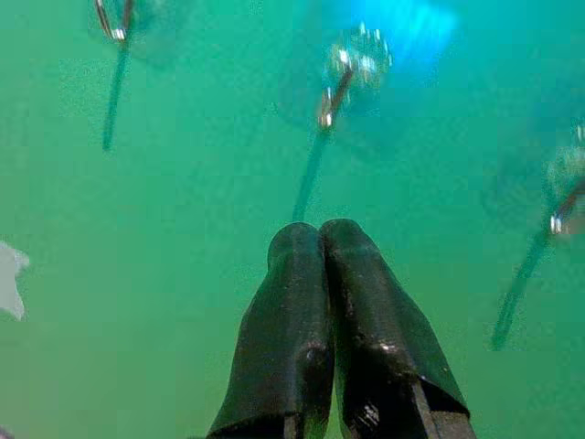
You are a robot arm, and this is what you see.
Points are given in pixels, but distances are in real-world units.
Q1. Compute the norm of the vector from the point at 375,277 to the point at 61,252.
A1. The Euclidean distance from the point at 375,277 to the point at 61,252 measures 0.22 meters.

Q2. Can you tell me whether the point at 503,76 or the point at 375,277 is closer to the camera?
A2. Between the point at 503,76 and the point at 375,277, the one closer to the camera is the point at 375,277.

Q3. Camera distance of the point at 424,91?
A3. The point at 424,91 appears at a camera distance of 0.14 meters.

Q4. Figure out whether the point at 119,44 or the point at 59,228 is nearer the camera.
A4. In this photo, of the point at 59,228 and the point at 119,44, the one closer to the camera is the point at 119,44.

